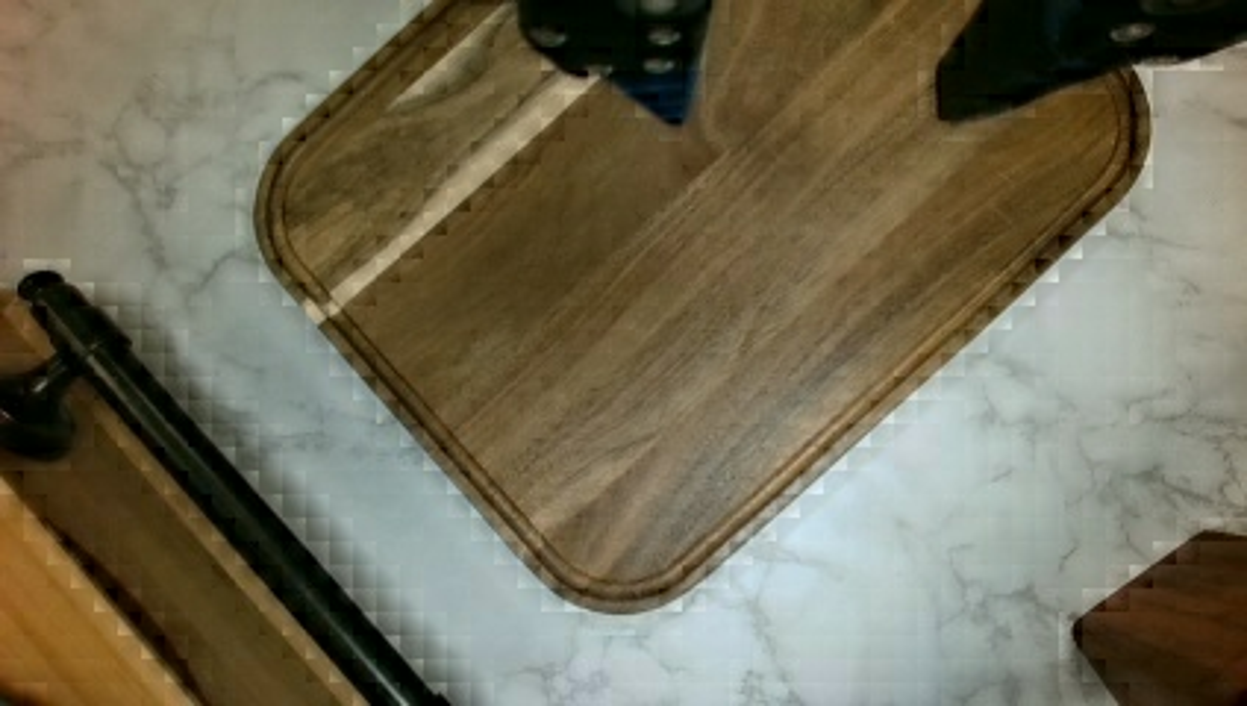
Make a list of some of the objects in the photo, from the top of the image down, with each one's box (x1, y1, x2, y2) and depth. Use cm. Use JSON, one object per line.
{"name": "wooden cutting board", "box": [256, 0, 1147, 612], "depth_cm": 45.4}
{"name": "dark brown wooden block", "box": [1073, 532, 1247, 706], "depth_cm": 37.4}

